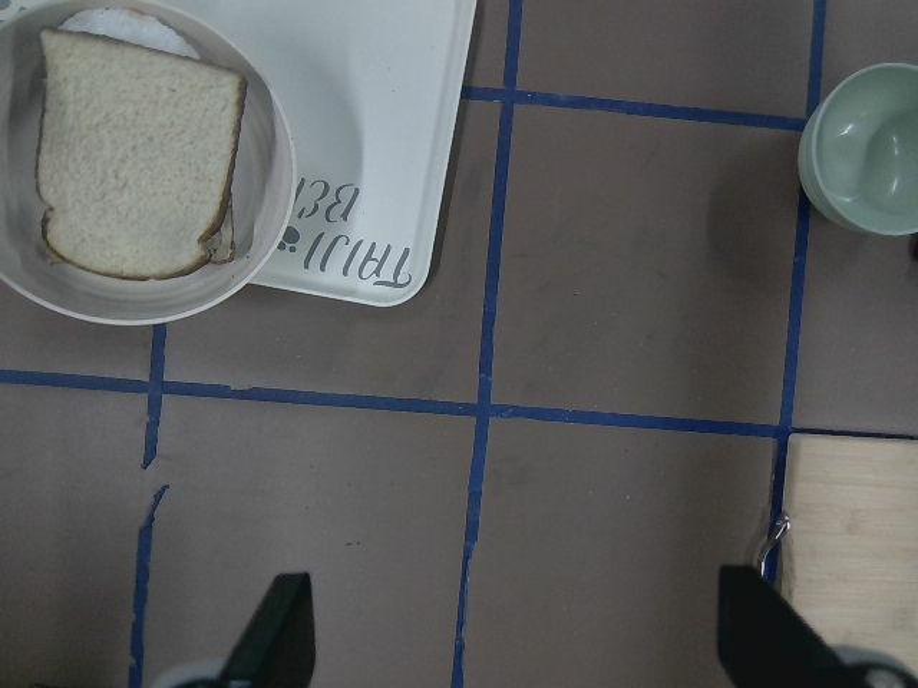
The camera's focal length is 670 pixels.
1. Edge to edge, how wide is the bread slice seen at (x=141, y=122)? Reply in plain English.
The span of the bread slice seen at (x=141, y=122) from edge to edge is 4.6 inches.
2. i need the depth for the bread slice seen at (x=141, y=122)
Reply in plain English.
In this image, the depth of the bread slice seen at (x=141, y=122) is roughly 16.5 inches.
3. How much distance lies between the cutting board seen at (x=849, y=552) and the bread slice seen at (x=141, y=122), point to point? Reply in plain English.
The distance from the cutting board seen at (x=849, y=552) to the bread slice seen at (x=141, y=122) is 23.1 inches.
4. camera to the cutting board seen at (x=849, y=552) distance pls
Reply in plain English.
The distance from the camera to the cutting board seen at (x=849, y=552) is 19.9 inches.
